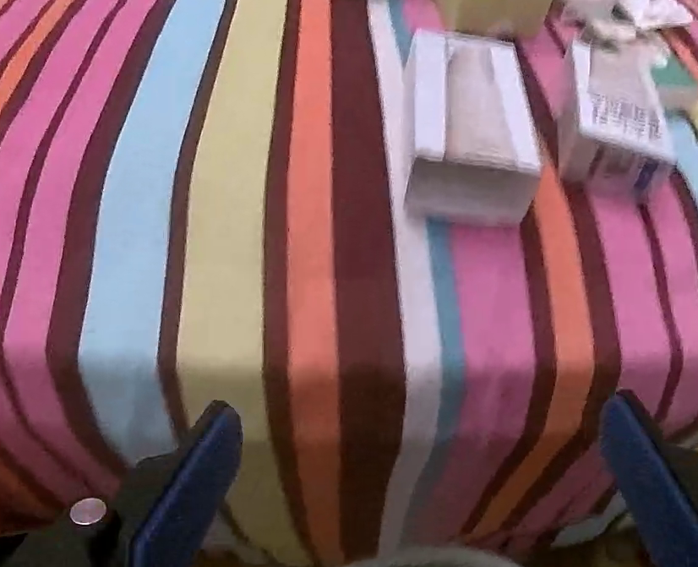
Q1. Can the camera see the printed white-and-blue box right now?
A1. Yes

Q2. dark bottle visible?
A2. No

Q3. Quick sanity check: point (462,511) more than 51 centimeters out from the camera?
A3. No

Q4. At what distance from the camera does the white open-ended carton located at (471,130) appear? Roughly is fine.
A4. The depth is 18 centimeters.

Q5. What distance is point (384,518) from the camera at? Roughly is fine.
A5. That's 26 centimeters.

